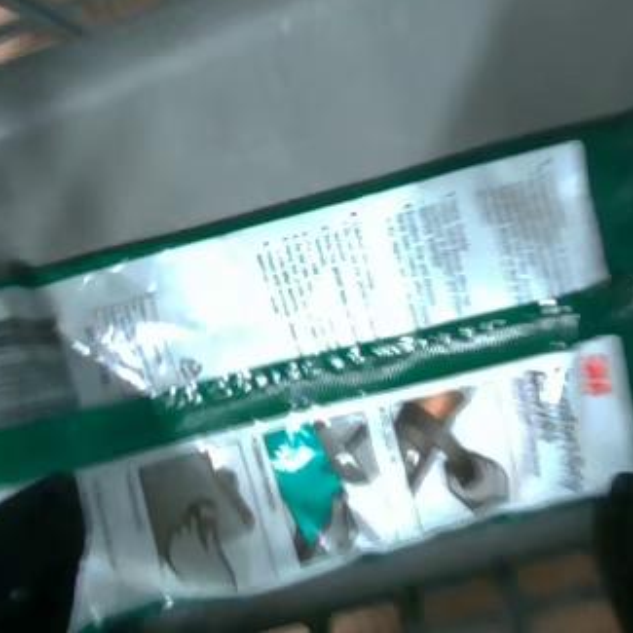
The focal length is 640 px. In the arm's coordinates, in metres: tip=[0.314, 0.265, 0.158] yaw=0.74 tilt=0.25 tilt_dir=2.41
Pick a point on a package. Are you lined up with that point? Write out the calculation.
Package: at (363, 369)
Where the gripper would land: (343, 302)
Error right in the image ≈ 0.007 m
Error up in the image ≈ -0.024 m
Image right, in the arm's axes = (cos(yaw), sin(yaw)) = (cos(0.74), sin(0.74)) = (0.738, 0.674)
Image up, in the arm's axes = (-sin(yaw), cos(yaw)) = (-0.674, 0.738)
Move = error right * image right + error up * image up = 0.007 * (0.738, 0.674) + (-0.024) * (-0.674, 0.738) = (0.021, -0.013) m
New position = tip + move = (0.314, 0.265) + (0.021, -0.013) = (0.335, 0.252) m
Length of the move = sqrt(0.021^2 + (-0.013)^2) = 0.025 m
Lined up (within 0.02 m)? 0.025 >= 0.02, so no
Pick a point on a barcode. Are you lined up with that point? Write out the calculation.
Barcode: at (22, 357)
Where the gripper would land: (343, 302)
Error right in the image ≈ -0.112 m
Error up in the image ≈ -0.020 m
Image right, in the arm's axes = (cos(yaw), sin(yaw)) = (cos(0.74), sin(0.74)) = (0.738, 0.674)
Image up, in the arm's axes = (-sin(yaw), cos(yaw)) = (-0.674, 0.738)
Move = error right * image right + error up * image up = -0.112 * (0.738, 0.674) + (-0.020) * (-0.674, 0.738) = (-0.069, -0.090) m
New position = tip + move = (0.314, 0.265) + (-0.069, -0.090) = (0.245, 0.175) m
Length of the move = sqrt((-0.069)^2 + (-0.090)^2) = 0.113 m
Lined up (within 0.02 m)? 0.113 >= 0.02, so no
